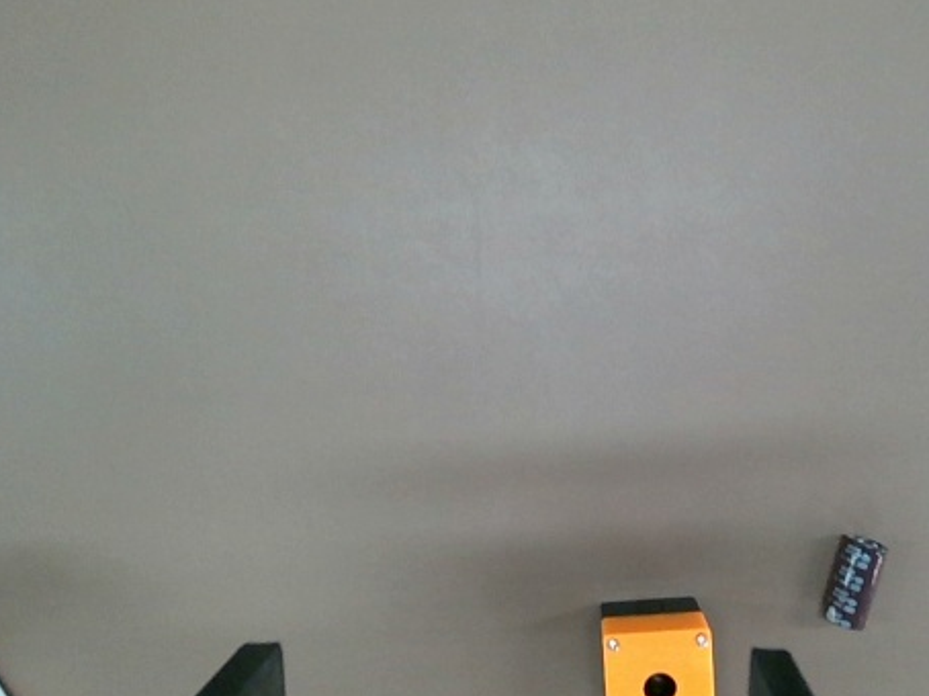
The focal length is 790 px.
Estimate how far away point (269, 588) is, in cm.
58.2
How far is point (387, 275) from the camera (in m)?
0.56
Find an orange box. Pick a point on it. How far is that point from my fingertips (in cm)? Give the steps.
Where the fingertips would meet: pixel (523, 668), depth ≈ 16.4 cm
Orange box: pixel (659, 672), depth ≈ 52.7 cm
Ahead = object depth - fingertip depth = 52.7 - 16.4 = 36.3 cm
Right of the fingertips ≈ 6.7 cm
Down from the fingertips ≈ 13.5 cm
Distance = √(ahead² + right² + down²) = √(36.3² + 6.7² + 13.5²) = 39.3 cm
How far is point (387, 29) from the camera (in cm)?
55.2
